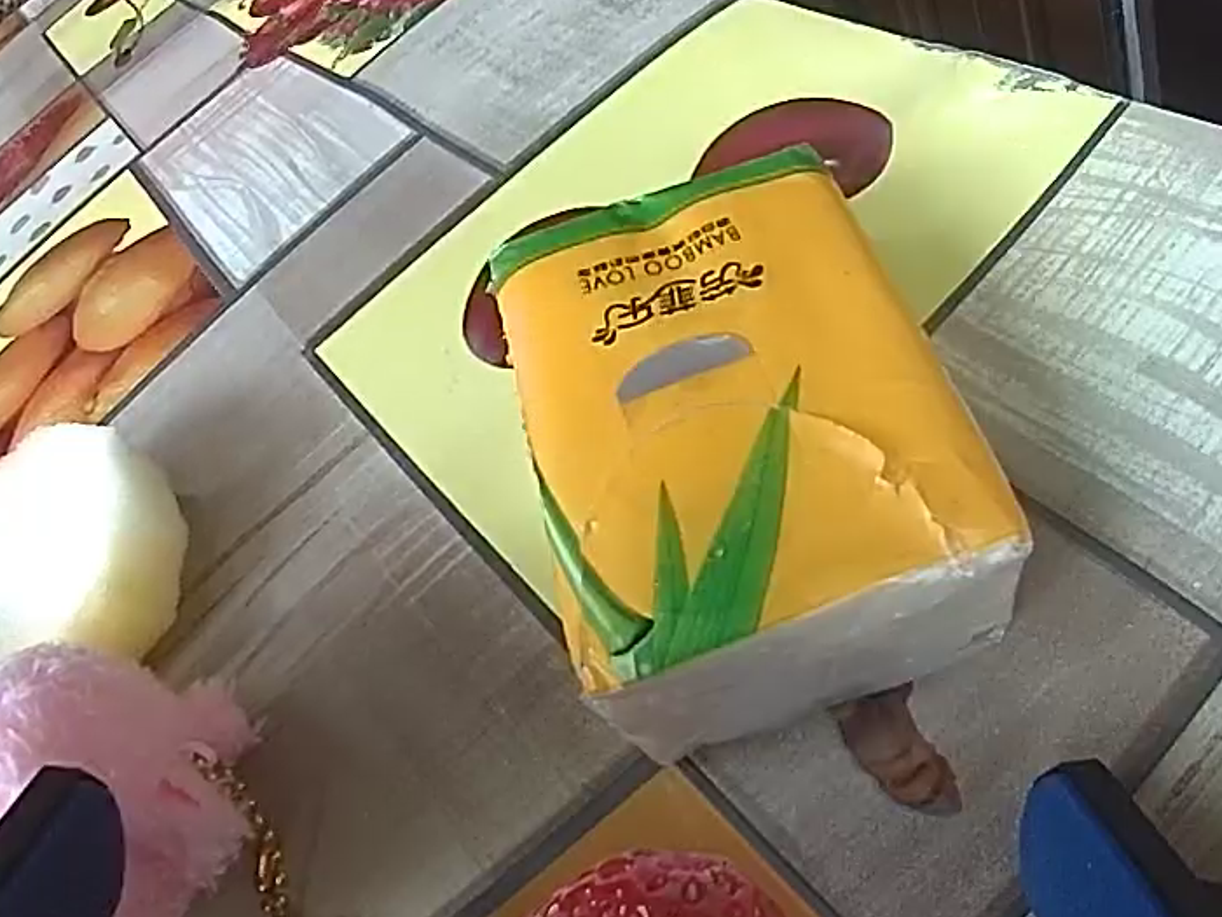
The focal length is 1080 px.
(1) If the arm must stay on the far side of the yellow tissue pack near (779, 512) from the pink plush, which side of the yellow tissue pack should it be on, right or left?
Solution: Right
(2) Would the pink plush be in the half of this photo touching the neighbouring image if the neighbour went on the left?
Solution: Yes
